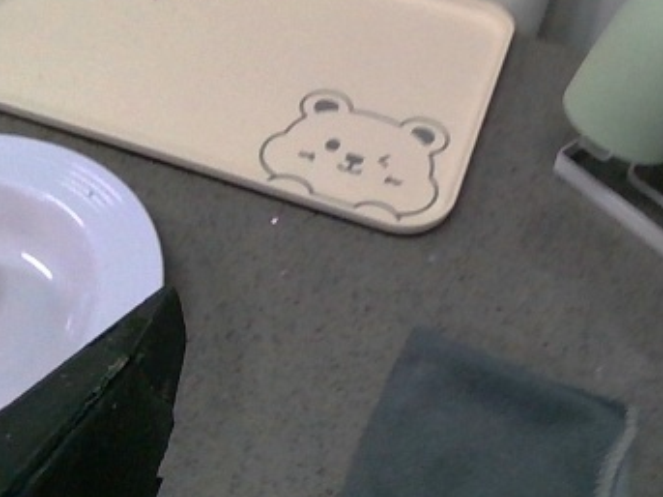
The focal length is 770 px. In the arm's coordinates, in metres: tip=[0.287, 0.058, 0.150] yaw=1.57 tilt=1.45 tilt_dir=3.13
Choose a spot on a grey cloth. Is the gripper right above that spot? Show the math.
Grey cloth: pixel (472, 476)
Spot straight below the gripper: below the picture
Offset right in the picture ≈ 0.047 m
Offset up in the picture ≈ 0.115 m
Picture right, in the arm's axes = (cos(yaw), sin(yaw)) = (cos(1.57), sin(1.57)) = (0.001, 1.000)
Picture up, in the arm's axes = (-sin(yaw), cos(yaw)) = (-1.000, 0.001)
Move = offset right * picture right + offset up * picture up = 0.047 * (0.001, 1.000) + 0.115 * (-1.000, 0.001) = (-0.115, 0.047) m
New position = tip + move = (0.287, 0.058) + (-0.115, 0.047) = (0.172, 0.105) m
Distance to move = sqrt((-0.115)^2 + 0.047^2) = 0.124 m
Lined up (within 0.02 m)? 0.124 >= 0.02, so no
